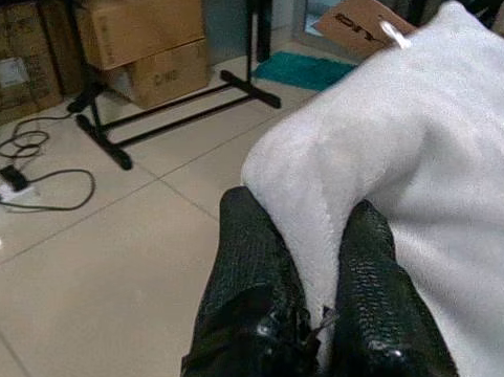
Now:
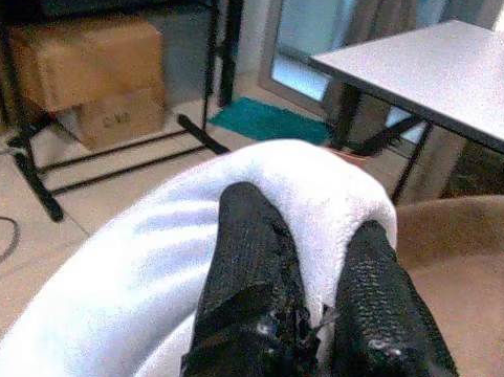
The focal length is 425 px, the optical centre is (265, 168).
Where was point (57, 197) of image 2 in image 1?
[123, 148]
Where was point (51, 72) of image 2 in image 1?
[106, 30]
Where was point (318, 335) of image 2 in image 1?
on the gripper
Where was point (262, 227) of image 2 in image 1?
on the gripper
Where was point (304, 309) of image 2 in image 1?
on the gripper
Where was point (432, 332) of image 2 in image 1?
on the gripper
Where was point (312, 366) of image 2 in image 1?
on the gripper
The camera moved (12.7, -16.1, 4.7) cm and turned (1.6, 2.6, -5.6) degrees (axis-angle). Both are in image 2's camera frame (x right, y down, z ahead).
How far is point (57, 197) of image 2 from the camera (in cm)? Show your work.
Same point in image 1: (123, 148)
Lens distortion: small
Corrected for the turn = (123, 148) rotated by (-1.6, -2.6, 5.6) degrees = (104, 145)
Parallax in y = 145 - 197 = -52 px
Pixels from centre = 145 - 168 = -23 px
Depth = (focal length * move down - pixels from centre * move ahead) / parallax = (425 * (-16.1) - (-23) * 4.7) / (-52) = (-6842.5 - (-108.1)) / (-52) = -6734.4 / (-52) = 129.5 cm
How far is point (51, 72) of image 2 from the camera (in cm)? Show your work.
Same point in image 1: (106, 30)
Lens distortion: small
Corrected for the turn = (106, 30) rotated by (-1.6, -2.6, 5.6) degrees = (99, 25)
Parallax in x = 99 - 51 = 48 px
Pixels from centre = 99 - 265 = -166 px
Depth = (focal length * move right - pixels from centre * move ahead) / parallax = (425 * 12.7 - (-166) * 4.7) / 48 = (5397.5 - (-780.2)) / 48 = 6177.7 / 48 = 128.7 cm
